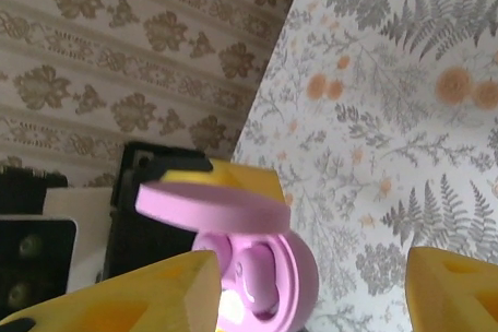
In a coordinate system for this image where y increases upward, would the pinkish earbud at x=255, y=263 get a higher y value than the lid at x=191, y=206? no
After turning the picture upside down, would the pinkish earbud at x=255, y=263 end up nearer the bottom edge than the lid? no
